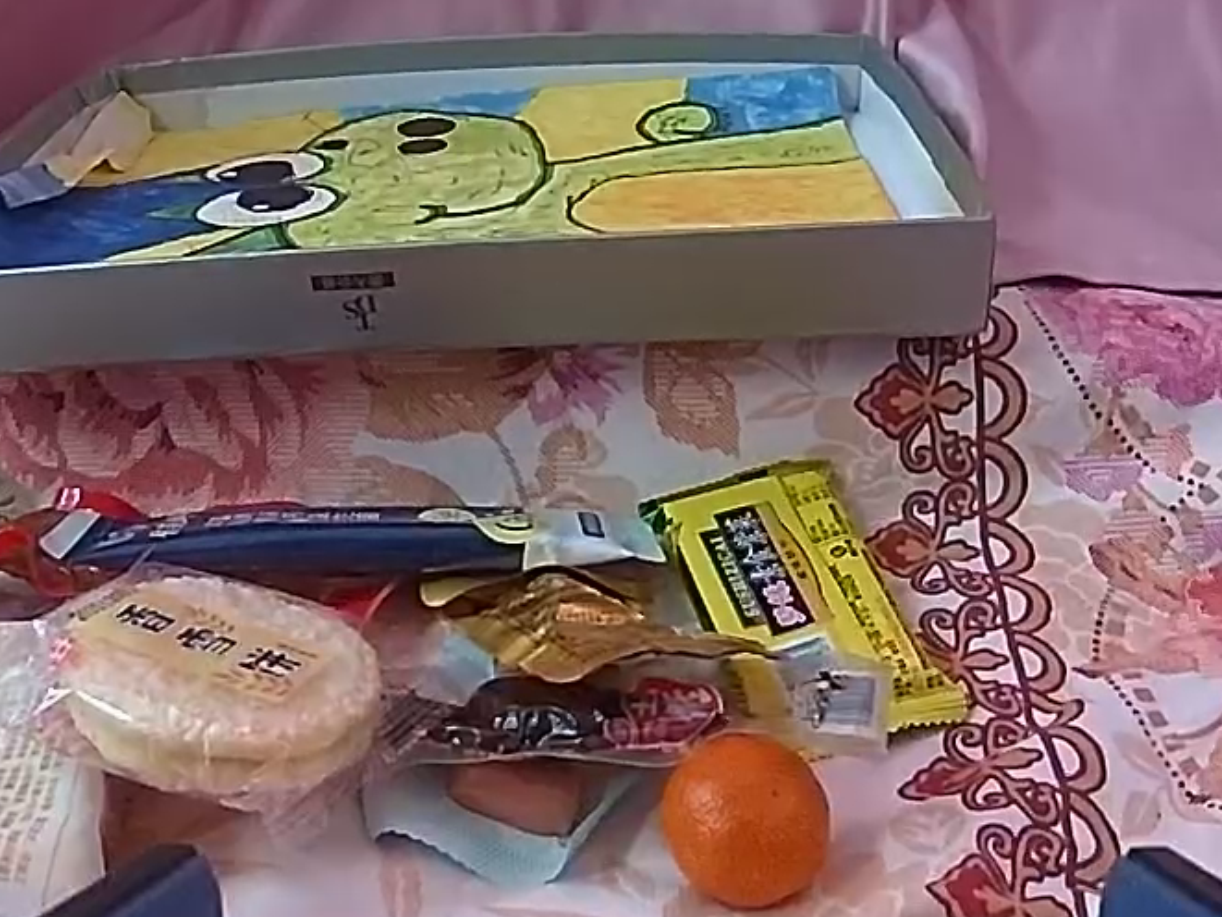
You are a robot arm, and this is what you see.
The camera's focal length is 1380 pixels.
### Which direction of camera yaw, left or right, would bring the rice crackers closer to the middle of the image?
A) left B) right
A)

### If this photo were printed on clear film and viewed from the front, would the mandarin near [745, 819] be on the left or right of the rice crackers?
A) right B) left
A)

